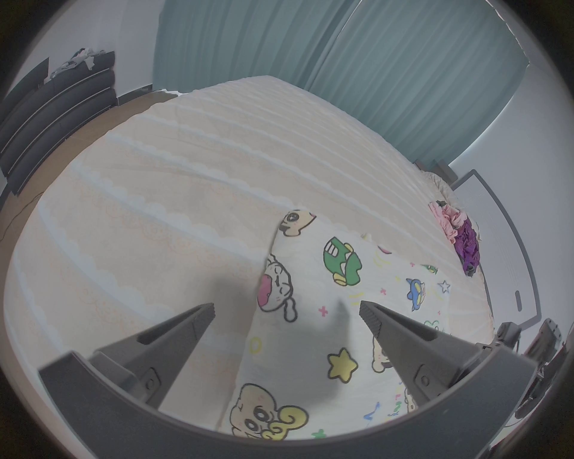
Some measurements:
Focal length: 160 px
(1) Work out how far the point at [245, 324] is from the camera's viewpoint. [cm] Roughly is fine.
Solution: That's 11 cm.
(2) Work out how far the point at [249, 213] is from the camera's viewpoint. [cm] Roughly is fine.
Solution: That's 16 cm.
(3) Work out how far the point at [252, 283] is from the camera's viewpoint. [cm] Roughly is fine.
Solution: That's 13 cm.
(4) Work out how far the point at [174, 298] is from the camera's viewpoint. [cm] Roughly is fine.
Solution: That's 9 cm.
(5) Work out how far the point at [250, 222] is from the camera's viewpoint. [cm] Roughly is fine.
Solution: That's 16 cm.
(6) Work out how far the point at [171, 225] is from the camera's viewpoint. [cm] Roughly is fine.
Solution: That's 12 cm.
